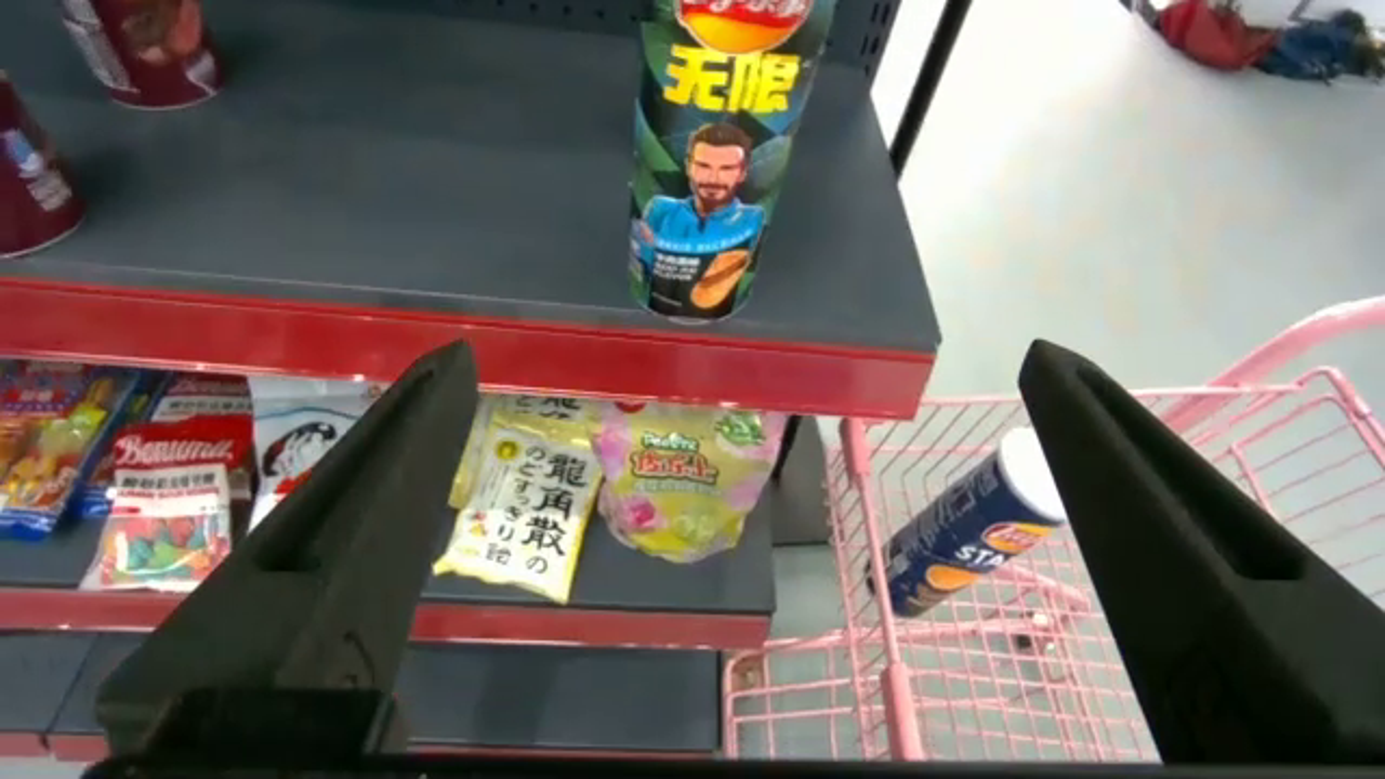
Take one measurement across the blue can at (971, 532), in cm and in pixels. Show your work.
Actual size ≈ 6.5 cm
Endpoints: (944, 495), (996, 566)
Size in pixels = √((996 − 944)² + (566 − 495)²) = 88 px
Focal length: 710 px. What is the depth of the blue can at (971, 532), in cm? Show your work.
Depth = focal length × actual size / size in pixels = 710 × 6.5 / 88 = 52.4 cm
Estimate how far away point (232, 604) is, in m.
0.07
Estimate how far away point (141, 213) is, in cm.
36.7
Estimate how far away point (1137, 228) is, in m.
2.03
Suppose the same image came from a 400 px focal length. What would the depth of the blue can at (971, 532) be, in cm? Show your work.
Depth = focal length × actual size / size in pixels = 400 × 6.5 / 88 = 29.5 cm
